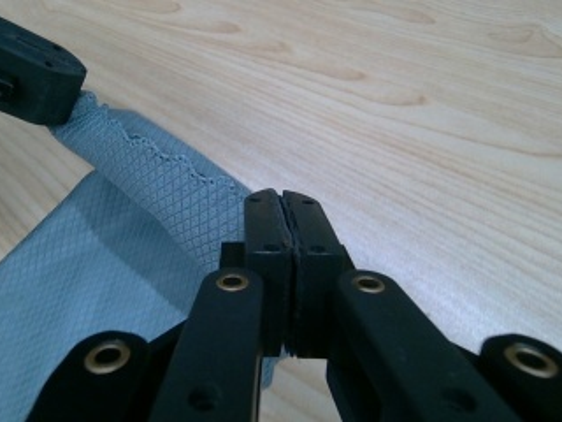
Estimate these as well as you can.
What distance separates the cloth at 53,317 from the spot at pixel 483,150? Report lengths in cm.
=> About 20.0 centimeters, straight-line.
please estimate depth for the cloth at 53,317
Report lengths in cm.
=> It's roughly 15.0 centimeters from the lens.
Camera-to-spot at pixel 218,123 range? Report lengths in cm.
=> 19.6 centimeters from the camera.
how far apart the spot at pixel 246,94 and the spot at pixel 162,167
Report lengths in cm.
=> I get 11.1 centimeters.
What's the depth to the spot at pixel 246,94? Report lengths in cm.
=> Roughly 20.5 centimeters.
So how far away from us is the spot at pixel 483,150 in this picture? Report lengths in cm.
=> Close to 17.8 centimeters.
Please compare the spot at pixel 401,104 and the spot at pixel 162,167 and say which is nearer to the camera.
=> The spot at pixel 162,167 is nearer the lens.
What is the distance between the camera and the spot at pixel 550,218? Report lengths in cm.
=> Estimated at 16.0 centimeters.
